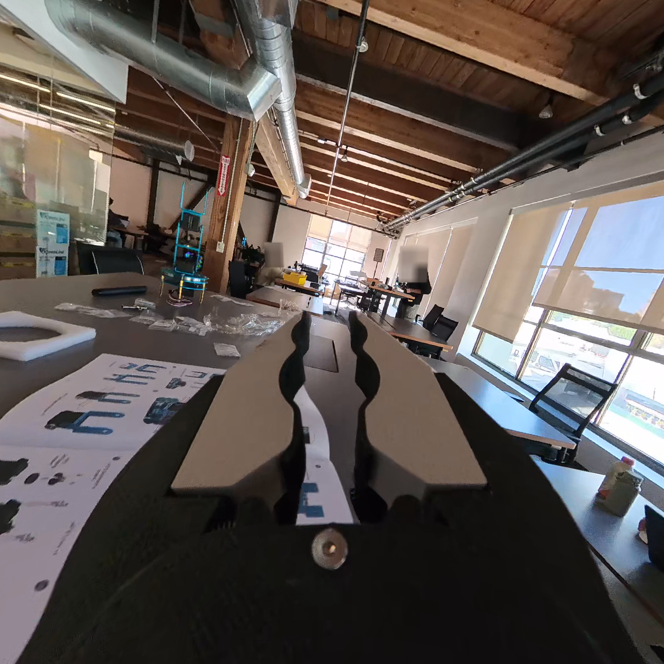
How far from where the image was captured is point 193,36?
10.106 ft

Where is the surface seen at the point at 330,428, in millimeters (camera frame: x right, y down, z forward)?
(-2, 126, 382)

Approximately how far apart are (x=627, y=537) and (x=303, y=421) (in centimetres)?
130.1

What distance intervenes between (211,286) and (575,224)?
480.0 centimetres

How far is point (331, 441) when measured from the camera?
1.154 feet

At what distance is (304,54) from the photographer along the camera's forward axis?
3289mm

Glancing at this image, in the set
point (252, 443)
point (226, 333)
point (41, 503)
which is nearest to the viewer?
point (252, 443)

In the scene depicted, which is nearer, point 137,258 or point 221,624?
point 221,624

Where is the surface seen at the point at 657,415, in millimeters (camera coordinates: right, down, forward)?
(2838, 737, 2569)

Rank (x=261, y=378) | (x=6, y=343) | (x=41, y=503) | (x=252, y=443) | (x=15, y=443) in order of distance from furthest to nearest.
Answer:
(x=6, y=343) > (x=15, y=443) > (x=41, y=503) > (x=261, y=378) > (x=252, y=443)

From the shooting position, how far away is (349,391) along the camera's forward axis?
0.515m

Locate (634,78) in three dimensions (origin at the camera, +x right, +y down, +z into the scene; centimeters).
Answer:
(249.5, -207.2, 251.1)

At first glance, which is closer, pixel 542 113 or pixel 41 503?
pixel 41 503

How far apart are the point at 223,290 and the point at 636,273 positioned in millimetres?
4692

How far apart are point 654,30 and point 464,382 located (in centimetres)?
293.9

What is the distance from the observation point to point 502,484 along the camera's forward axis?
6.2 cm

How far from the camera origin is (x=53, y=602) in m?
0.047

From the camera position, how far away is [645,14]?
2.163 m

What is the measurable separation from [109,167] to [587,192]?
5639 mm

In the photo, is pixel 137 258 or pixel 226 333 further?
pixel 137 258

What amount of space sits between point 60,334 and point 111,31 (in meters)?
3.688

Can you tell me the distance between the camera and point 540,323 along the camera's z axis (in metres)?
4.038

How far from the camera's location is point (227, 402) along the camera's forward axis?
3.32 inches
